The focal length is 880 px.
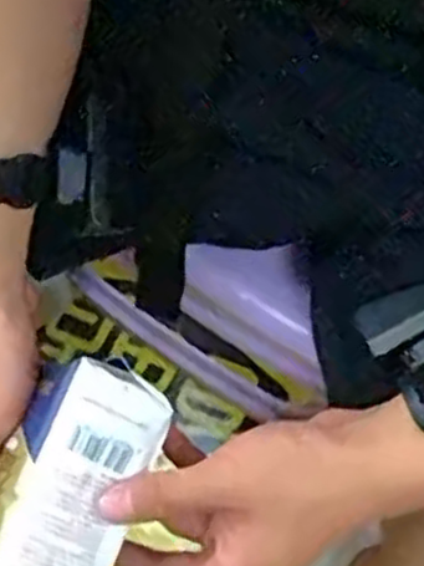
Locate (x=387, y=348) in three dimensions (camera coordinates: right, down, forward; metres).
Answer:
(0.086, 0.032, 0.449)

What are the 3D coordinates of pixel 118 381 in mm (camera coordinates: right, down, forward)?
(-45, 47, 429)

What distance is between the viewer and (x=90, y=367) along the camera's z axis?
0.423 meters

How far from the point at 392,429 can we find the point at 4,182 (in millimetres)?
218

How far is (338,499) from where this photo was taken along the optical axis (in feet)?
1.342

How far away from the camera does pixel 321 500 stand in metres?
0.409

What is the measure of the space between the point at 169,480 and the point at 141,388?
0.045m

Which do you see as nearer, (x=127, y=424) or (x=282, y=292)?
(x=127, y=424)

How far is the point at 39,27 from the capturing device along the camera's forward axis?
417 mm

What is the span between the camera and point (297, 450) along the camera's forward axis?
0.420 meters

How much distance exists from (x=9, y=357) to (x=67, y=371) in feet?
0.128

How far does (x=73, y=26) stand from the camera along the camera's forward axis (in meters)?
0.428

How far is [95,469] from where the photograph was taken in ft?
1.375

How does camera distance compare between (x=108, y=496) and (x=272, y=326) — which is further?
(x=272, y=326)

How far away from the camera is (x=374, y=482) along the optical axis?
409mm

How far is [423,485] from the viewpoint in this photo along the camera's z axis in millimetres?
409

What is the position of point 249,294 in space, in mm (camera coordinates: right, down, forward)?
(25, 7, 605)

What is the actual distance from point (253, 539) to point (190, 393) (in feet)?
1.964

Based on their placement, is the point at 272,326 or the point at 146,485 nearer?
the point at 146,485

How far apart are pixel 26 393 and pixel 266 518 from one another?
0.433ft

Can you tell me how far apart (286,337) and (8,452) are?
240 mm
